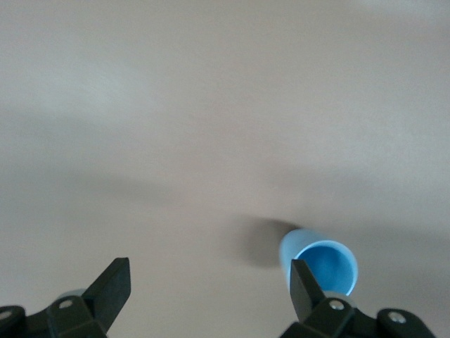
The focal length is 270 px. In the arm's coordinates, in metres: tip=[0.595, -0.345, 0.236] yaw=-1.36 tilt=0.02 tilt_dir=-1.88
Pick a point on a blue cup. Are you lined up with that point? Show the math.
Blue cup: at (332, 262)
Going straight down, the gripper lands at: (217, 198)
Error right in the image ≈ 0.150 m
Error up in the image ≈ -0.078 m
Image right, in the arm's axes = (cos(yaw), sin(yaw)) = (cos(-1.36), sin(-1.36)) = (0.209, -0.978)
Image up, in the arm's axes = (-sin(yaw), cos(yaw)) = (0.978, 0.209)
Move = error right * image right + error up * image up = 0.150 * (0.209, -0.978) + (-0.078) * (0.978, 0.209) = (-0.045, -0.163) m
Target = tip + move = (0.595, -0.345) + (-0.045, -0.163) = (0.550, -0.508) m
Length of the move = sqrt((-0.045)^2 + (-0.163)^2) = 0.169 m
Lined up (within 0.02 m)? 0.169 >= 0.02, so no
